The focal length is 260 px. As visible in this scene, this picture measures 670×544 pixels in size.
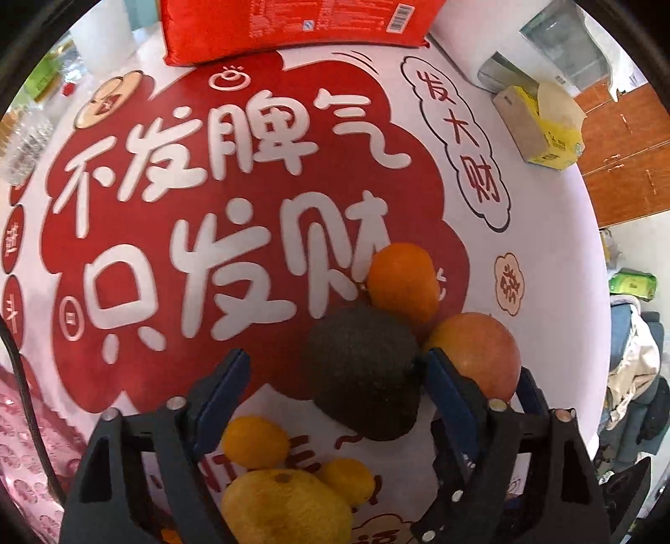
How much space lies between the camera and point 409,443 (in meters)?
0.155

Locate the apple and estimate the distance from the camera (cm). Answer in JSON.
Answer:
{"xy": [478, 351], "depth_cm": 11.1}

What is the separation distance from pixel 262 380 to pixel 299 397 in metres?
0.024

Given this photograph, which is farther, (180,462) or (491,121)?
(491,121)

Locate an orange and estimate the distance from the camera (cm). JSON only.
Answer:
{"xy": [401, 285], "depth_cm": 12.0}

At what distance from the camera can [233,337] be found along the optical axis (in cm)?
13.4

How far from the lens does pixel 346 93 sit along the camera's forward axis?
0.559 feet

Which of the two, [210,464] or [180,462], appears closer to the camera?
[180,462]

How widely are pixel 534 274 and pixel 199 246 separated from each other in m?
0.296

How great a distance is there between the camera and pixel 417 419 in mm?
158

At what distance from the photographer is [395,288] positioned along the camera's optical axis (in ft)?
0.398

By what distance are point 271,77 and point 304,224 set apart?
0.446ft

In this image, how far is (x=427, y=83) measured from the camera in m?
0.199

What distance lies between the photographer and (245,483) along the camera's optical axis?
8.7 cm

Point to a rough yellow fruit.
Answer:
(284, 506)

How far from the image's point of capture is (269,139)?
0.492 ft

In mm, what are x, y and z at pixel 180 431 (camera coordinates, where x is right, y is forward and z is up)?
(-49, 61, -47)

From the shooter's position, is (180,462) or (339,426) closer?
(180,462)

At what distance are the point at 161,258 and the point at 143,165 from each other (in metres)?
0.072

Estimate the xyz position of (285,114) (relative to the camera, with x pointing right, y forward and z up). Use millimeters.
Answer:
(-34, 155, 122)

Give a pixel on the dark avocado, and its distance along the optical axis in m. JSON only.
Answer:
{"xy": [366, 374], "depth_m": 0.103}
